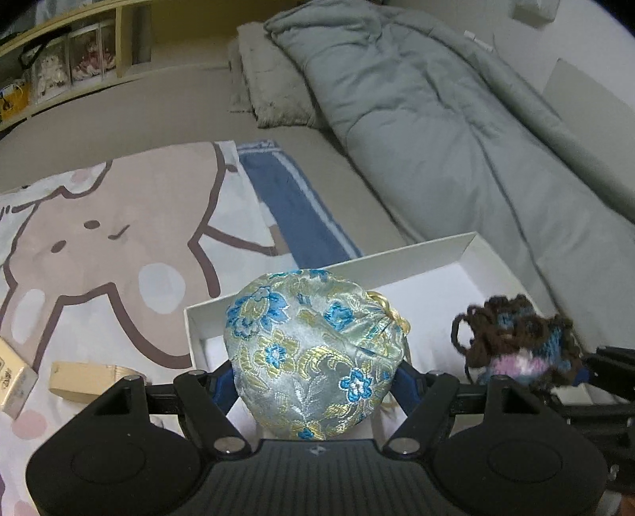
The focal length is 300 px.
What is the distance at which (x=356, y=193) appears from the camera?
42.5cm

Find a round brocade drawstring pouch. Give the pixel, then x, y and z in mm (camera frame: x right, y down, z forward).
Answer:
[313, 353], at (-1, 25, 115)

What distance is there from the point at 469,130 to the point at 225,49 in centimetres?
94.0

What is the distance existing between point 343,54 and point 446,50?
0.262 metres

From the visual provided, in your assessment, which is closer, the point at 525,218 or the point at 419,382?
the point at 419,382

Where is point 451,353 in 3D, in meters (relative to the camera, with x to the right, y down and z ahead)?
(0.129, 0.061, 0.259)

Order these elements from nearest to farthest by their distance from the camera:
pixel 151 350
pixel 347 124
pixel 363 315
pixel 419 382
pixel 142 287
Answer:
pixel 419 382 → pixel 363 315 → pixel 151 350 → pixel 142 287 → pixel 347 124

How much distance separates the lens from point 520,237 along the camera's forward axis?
0.281 metres

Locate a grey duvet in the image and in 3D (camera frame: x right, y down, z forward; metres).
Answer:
[456,119], at (0.232, -0.283, 0.393)

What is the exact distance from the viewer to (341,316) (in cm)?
12.9

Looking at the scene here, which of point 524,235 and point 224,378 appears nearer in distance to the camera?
point 224,378

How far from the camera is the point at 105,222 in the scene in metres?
0.283

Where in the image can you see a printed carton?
(13,376)

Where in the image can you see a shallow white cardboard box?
(420, 254)

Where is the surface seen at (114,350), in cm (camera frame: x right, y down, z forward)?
(-17.4, 5.3, 20.6)

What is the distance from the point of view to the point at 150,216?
0.296 metres

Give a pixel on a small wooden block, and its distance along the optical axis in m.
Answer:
(85, 379), 0.156 m

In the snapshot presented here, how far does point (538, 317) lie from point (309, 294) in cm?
13.1

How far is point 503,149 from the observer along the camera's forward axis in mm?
324

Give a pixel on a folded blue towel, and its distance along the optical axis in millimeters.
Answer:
(293,210), 338 millimeters

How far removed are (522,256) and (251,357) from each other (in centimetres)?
31.3

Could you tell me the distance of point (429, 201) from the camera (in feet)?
1.130

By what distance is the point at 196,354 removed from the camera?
181 millimetres
